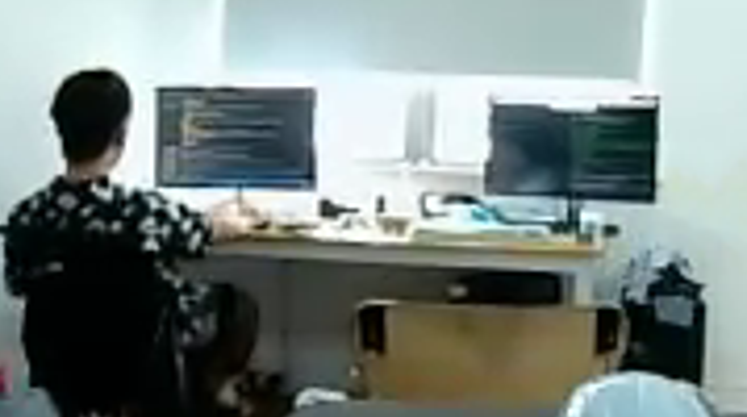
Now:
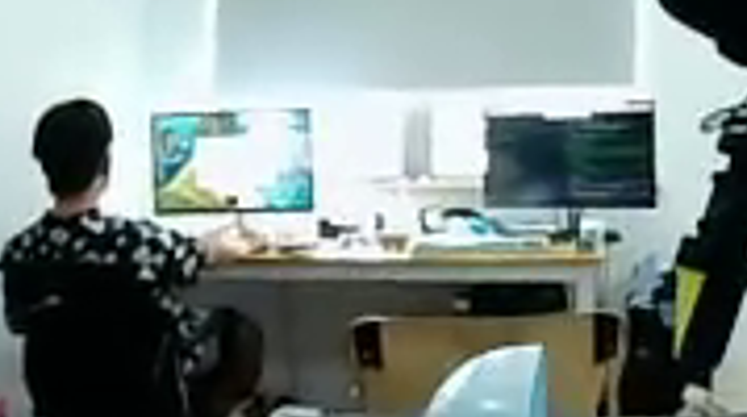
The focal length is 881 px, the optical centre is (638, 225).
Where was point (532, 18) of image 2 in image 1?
[541, 9]
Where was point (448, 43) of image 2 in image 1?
[456, 29]
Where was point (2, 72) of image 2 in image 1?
[13, 39]
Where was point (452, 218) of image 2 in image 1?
[453, 204]
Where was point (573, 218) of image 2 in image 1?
[573, 210]
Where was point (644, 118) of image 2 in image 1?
[648, 114]
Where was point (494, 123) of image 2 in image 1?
[499, 110]
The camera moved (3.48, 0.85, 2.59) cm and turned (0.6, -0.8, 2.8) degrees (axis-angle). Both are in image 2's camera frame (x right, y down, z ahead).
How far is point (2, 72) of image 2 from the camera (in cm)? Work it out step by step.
Same point in image 1: (13, 39)
Lens distortion: too large to triangulate
Depth by eye ≈ 206.0 cm
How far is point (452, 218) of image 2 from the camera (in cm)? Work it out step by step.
Same point in image 1: (453, 204)
Lens distortion: small
Without the rotation = (453, 204) rotated by (-0.6, 0.8, -2.8) degrees = (465, 222)
Parallax in x = 465 - 452 = 13 px
Pixels from centre = 465 - 638 = -173 px
Depth = (focal length * move right - pixels from centre * move ahead) / parallax = (881 * 3.48 - (-173) * 2.59) / 13 = (3065.88 - (-448.07)) / 13 = 3513.95 / 13 = 270.3 cm
